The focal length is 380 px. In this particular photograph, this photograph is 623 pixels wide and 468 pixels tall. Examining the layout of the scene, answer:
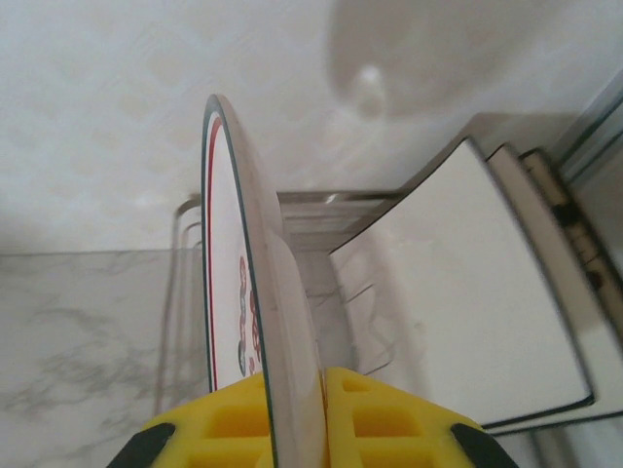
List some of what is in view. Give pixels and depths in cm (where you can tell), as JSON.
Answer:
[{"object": "rack", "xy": [321, 210], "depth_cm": 43.8}, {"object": "round white plate", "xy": [255, 292]}]

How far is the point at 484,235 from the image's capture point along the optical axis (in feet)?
1.017

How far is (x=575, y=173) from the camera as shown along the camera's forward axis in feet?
1.270

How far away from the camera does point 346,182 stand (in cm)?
40.9

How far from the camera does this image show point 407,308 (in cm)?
36.7

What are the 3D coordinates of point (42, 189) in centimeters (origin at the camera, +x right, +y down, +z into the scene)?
(-25.9, -4.6, 36.5)

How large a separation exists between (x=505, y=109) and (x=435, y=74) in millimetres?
88

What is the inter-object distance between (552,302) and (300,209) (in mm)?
261

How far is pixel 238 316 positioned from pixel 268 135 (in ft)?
0.684

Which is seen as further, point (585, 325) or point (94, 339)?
point (94, 339)

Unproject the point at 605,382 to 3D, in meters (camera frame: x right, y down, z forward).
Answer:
(0.187, 0.092, 0.240)

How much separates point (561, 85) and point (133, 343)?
19.18 inches

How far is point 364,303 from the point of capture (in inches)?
16.18

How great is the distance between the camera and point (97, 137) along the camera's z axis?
1.041ft

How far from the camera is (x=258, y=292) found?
61 mm

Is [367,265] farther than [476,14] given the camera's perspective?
Yes

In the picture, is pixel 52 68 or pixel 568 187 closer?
pixel 52 68

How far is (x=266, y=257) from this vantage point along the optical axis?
0.064 meters
